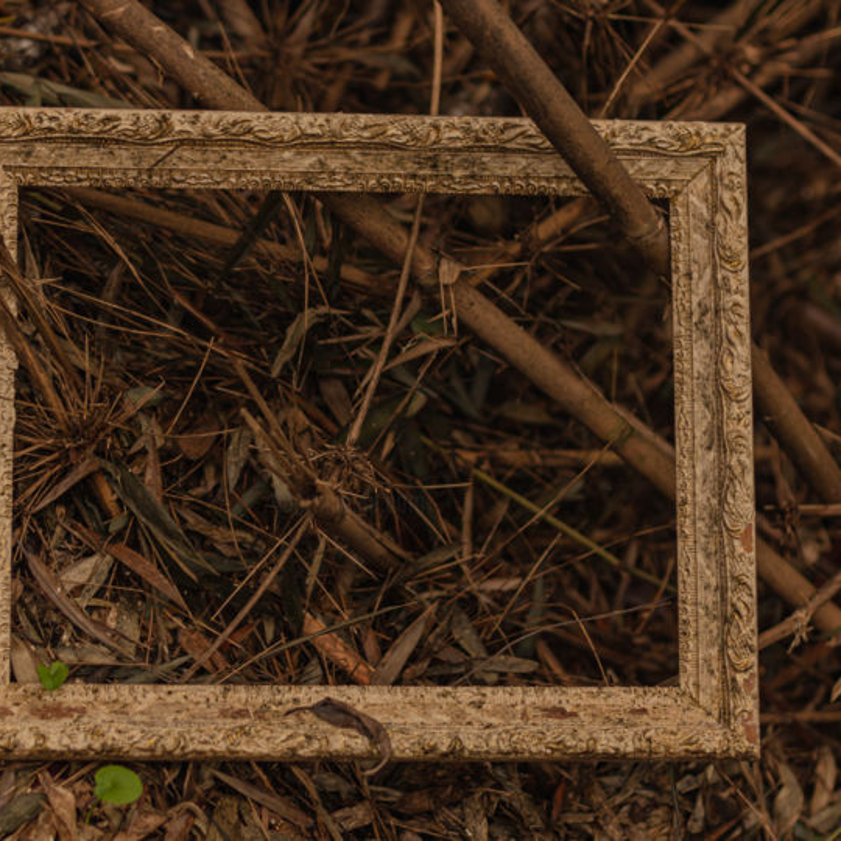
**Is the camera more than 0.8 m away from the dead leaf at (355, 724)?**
no

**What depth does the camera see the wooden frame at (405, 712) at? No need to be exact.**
about 0.58 m

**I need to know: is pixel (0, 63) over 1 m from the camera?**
no

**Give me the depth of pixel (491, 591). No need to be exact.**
about 0.65 m

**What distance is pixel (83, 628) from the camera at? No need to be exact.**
about 0.61 m

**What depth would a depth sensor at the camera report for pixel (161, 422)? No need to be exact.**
about 0.63 m

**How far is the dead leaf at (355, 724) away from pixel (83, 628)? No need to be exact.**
about 0.15 m

